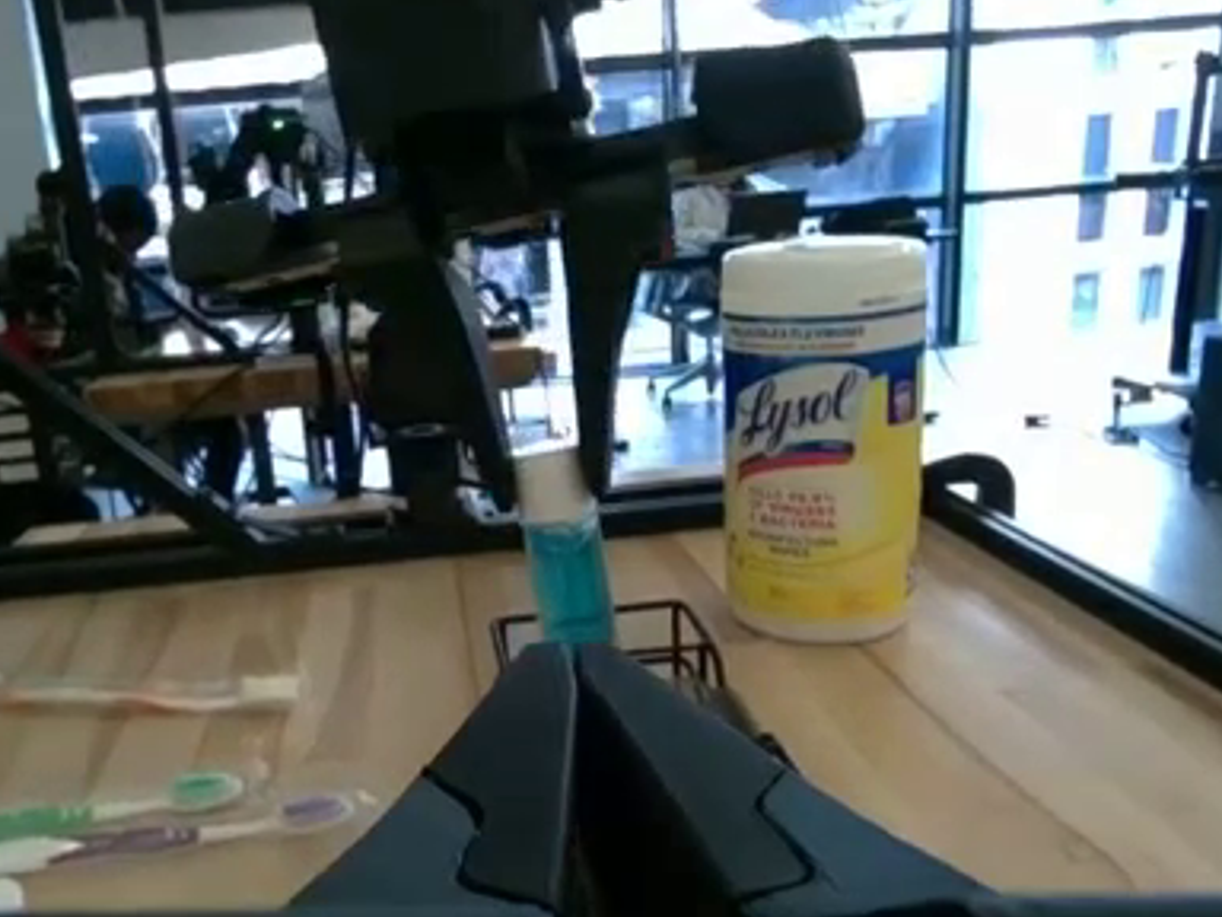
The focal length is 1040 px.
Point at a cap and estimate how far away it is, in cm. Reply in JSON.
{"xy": [552, 491], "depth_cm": 28.3}
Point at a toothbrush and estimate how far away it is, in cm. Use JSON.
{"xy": [313, 813], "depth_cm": 44.9}
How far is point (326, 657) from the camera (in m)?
0.61
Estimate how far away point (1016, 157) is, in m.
4.53
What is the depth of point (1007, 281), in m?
4.59
